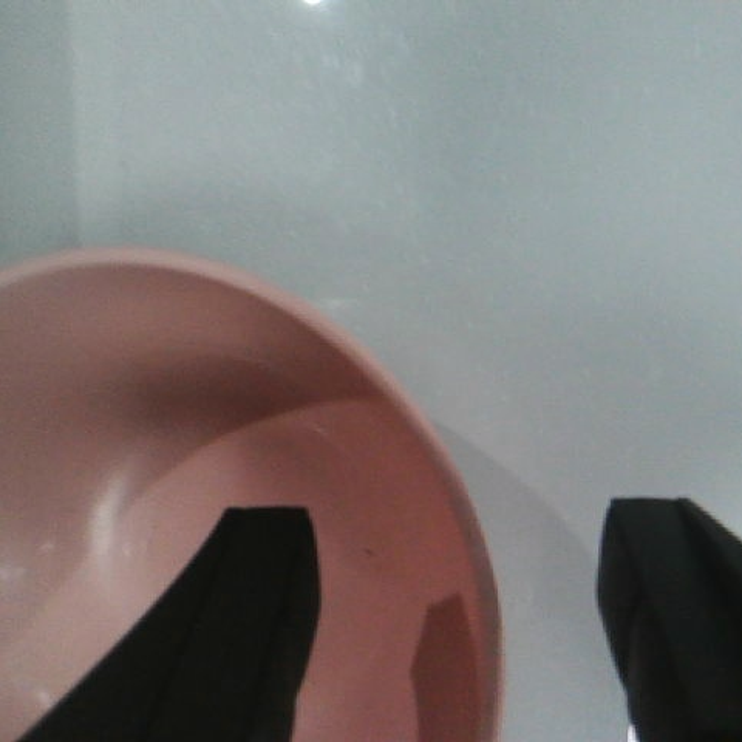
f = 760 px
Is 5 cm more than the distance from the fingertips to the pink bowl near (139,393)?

no

